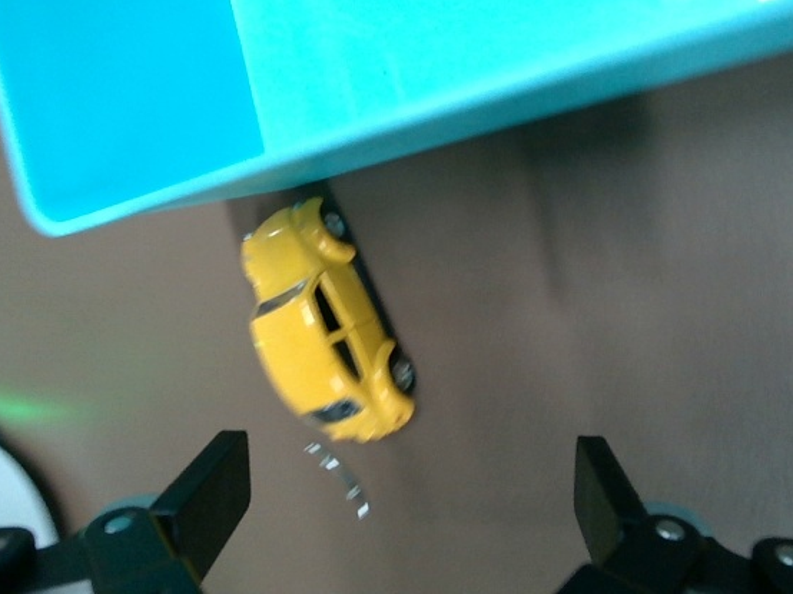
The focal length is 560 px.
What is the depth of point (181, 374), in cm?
30.4
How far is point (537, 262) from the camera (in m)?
0.212
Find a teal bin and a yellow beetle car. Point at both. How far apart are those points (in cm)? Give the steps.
Teal bin: at (183, 56), depth ≈ 22.5 cm
Yellow beetle car: at (331, 358), depth ≈ 21.7 cm
Difference in the image plane ≈ 13.7 cm
Depth difference = 22.5 − 21.7 = 0.8 cm
Straight-line distance = √(difference in the image plane² + depth difference²) = √(13.7² + 0.8²) = 13.7 cm
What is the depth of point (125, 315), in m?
0.316
